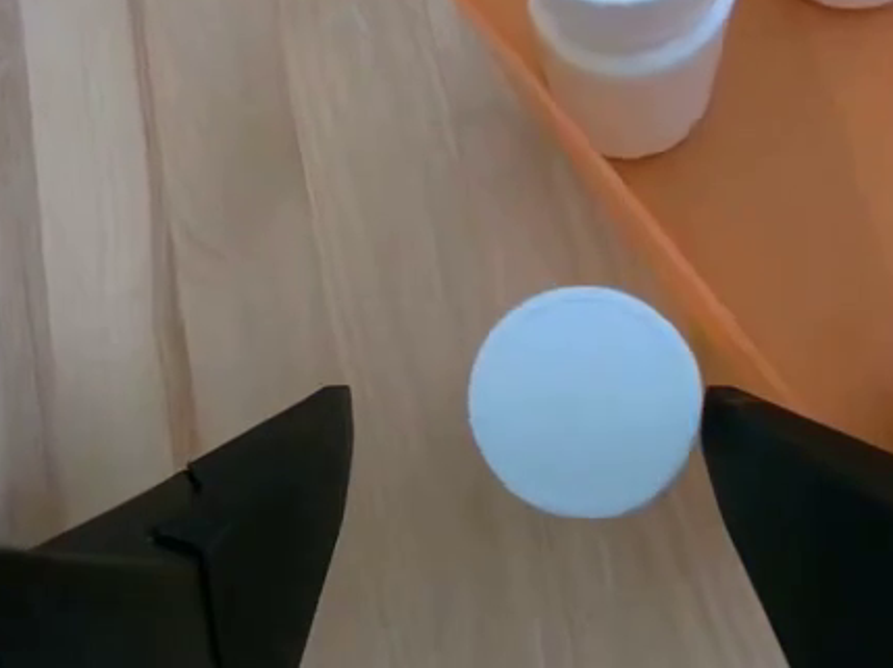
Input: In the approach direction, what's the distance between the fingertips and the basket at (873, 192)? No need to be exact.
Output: 6 cm
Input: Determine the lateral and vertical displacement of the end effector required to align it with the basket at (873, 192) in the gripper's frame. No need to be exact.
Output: 9 cm right / 2 cm up
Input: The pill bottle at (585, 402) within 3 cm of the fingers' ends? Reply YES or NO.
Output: YES
